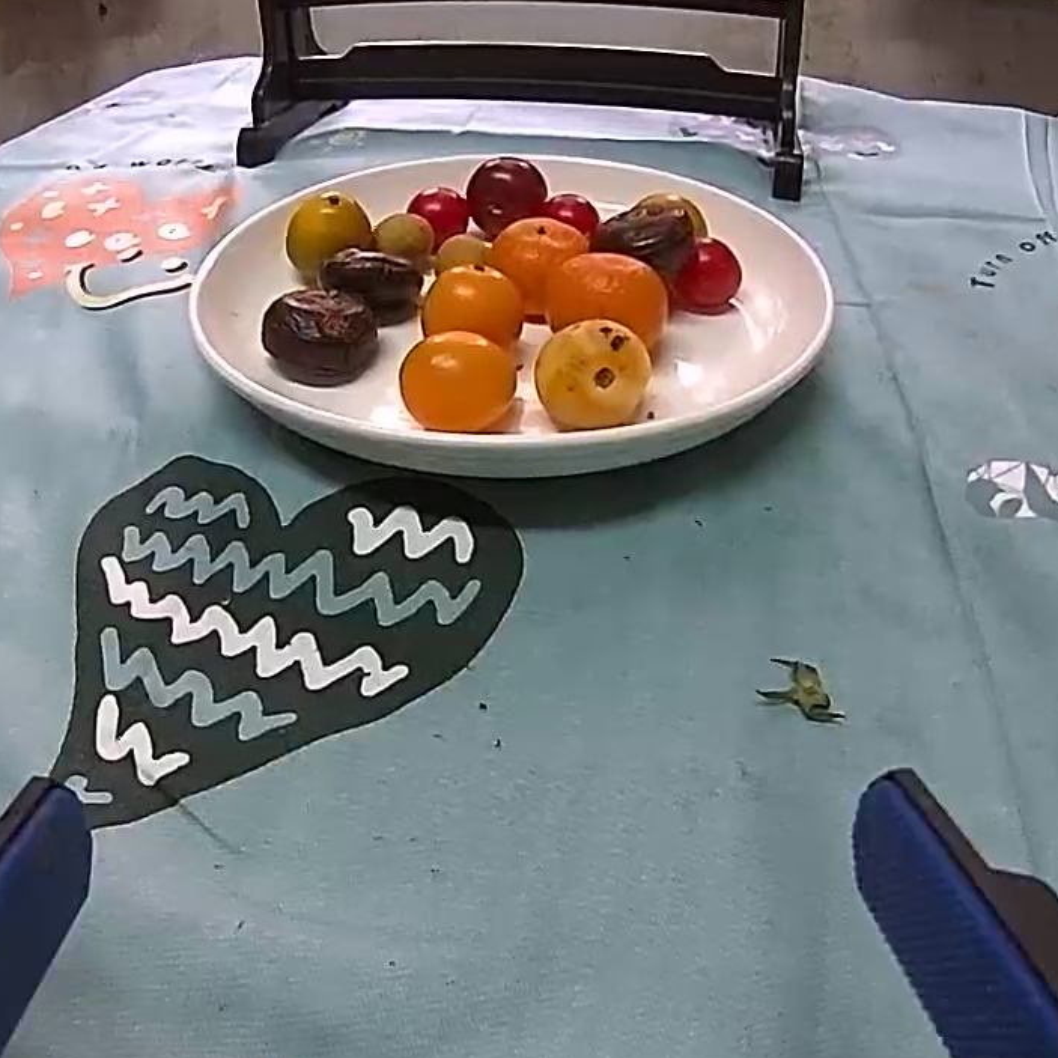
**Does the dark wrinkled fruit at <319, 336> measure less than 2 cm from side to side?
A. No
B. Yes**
A

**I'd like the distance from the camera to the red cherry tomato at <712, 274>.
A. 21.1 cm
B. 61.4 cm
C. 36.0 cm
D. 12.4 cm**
C

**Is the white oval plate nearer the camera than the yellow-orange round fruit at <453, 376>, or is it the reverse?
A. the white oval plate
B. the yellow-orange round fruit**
B

